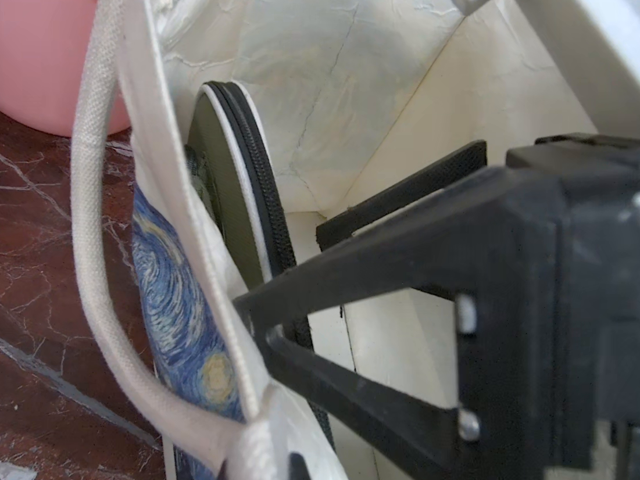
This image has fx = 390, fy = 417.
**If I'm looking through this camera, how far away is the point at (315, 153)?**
The camera is 12.7 in from the point at (315, 153).

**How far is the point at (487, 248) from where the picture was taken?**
Roughly 2.9 in from the viewpoint.

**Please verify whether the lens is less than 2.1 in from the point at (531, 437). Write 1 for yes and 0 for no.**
0

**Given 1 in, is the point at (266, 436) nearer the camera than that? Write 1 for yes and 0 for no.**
0

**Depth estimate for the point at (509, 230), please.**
Estimated at 2.8 in.

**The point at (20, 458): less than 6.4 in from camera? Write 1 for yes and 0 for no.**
0

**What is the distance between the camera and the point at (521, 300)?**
Somewhere near 2.9 in.

